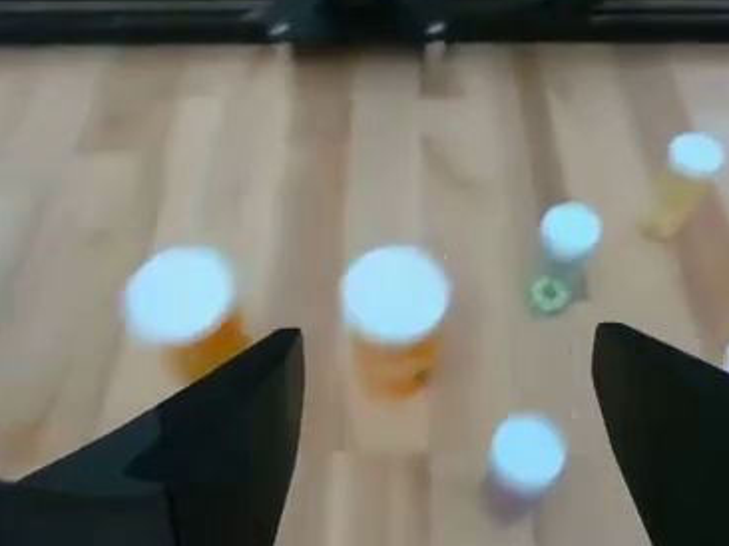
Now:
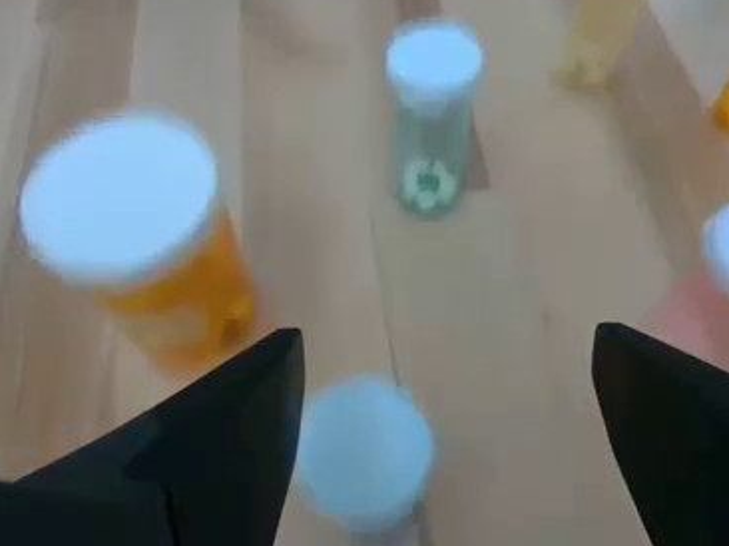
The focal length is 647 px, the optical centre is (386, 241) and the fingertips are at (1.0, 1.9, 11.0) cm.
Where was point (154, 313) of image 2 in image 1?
[396, 364]
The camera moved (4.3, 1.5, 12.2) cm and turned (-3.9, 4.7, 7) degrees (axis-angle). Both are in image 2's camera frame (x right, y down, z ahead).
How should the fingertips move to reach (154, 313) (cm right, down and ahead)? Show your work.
Match in image 1: (396, 364)
Lens distortion: small
Without the rotation = (396, 364) rotated by (3.9, -4.7, -7) degrees = (355, 320)
Disparity in x = 355 - 154 = 201 px
Pixels from centre = 355 - 386 = -31 px
Depth = (focal length · move right - pixels from centre · move ahead) / disparity = (647 · 4.3 - (-31) · 12.2) / 201 = (2782.1 - (-378.2)) / 201 = 3160.3 / 201 = 15.7 cm
Right of the camera = (x - centre x) · depth / focal length = (154 - 386) · 15.7 / 647 = -5.6 cm
Down from the camera = (y - centre y) · depth / focal length = (313 - 241) · 15.7 / 647 = 1.7 cm
From the fingertips = (right, down, depth) - fingertips = (-5.6, 1.7, 15.7) - (1.0, 1.9, 11.0) = (-6.6, -0.2, 4.7) cm
Between the fingers? no
